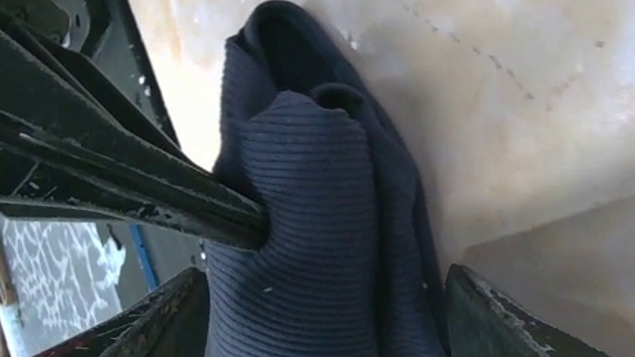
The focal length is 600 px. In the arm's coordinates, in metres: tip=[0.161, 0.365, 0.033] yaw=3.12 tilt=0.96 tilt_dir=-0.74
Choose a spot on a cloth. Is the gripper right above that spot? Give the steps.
Cloth: at (327, 300)
Where the gripper would land: (330, 279)
Offset right in the image ≈ 0.007 m
Offset up in the image ≈ -0.001 m
Image right, in the arm's axes = (cos(yaw), sin(yaw)) = (cos(3.12), sin(3.12)) = (-1.000, 0.022)
Image up, in the arm's axes = (-sin(yaw), cos(yaw)) = (-0.022, -1.000)
Move = offset right × image right + offset up × image up = 0.007 × (-1.000, 0.022) + (-0.001) × (-0.022, -1.000) = (-0.007, 0.001) m
Target = tip + move = (0.161, 0.365) + (-0.007, 0.001) = (0.154, 0.366) m
Length of the move = √((-0.007)² + 0.001²) = 0.007 m
Lined up (within 0.02 m)? 0.007 < 0.02, so yes
